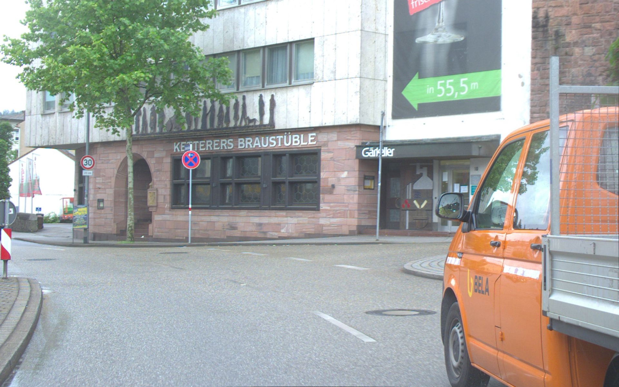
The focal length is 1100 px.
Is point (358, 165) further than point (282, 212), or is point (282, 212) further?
point (282, 212)

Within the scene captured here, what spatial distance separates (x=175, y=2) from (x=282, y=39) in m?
4.21

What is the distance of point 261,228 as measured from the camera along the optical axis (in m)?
42.1

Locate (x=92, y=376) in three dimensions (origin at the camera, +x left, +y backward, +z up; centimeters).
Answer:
(184, -942, -158)

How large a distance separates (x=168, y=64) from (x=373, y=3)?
7.52 m

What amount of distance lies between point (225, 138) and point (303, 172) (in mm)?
4687

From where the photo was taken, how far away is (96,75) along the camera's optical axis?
37.5m

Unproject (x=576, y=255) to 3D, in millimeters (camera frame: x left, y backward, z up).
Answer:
(-1368, -5611, -334)

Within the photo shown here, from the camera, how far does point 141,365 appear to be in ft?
32.8

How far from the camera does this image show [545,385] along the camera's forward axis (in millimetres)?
5957

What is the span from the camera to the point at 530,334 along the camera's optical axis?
6.24 metres

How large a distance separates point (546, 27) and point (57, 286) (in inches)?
758

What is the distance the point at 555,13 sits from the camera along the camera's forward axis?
108ft

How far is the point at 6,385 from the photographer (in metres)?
8.46

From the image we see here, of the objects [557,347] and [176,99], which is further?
[176,99]

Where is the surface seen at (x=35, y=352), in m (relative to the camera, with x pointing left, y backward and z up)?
(2.59, -10.55, -1.54)

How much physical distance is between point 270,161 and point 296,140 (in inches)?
75.6

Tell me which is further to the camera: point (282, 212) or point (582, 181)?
point (282, 212)

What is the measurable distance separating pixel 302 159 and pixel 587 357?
117 feet

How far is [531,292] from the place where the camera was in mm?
6238

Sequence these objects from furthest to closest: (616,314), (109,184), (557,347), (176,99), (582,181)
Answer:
(109,184), (176,99), (557,347), (582,181), (616,314)

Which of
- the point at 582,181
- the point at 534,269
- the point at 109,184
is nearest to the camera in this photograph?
the point at 582,181

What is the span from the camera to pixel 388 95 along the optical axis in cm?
3802
